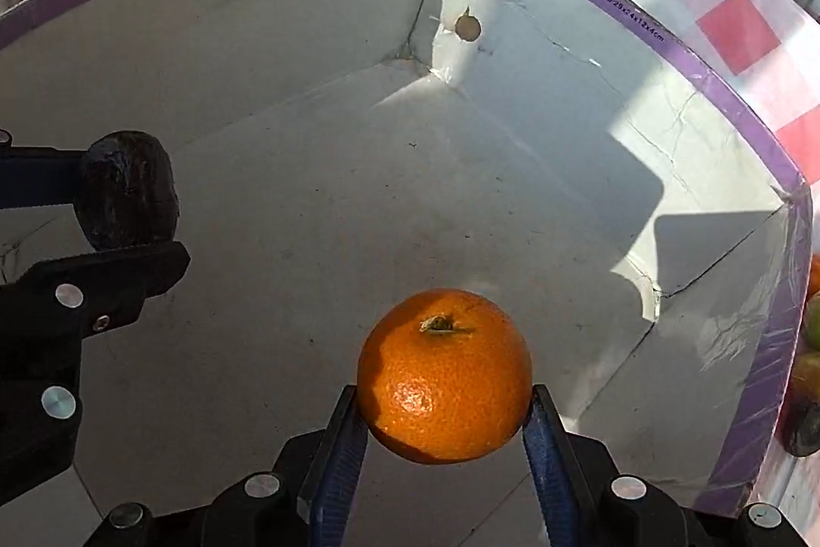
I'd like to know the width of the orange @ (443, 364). Roughly 41 mm
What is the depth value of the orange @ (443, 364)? Roughly 100 mm
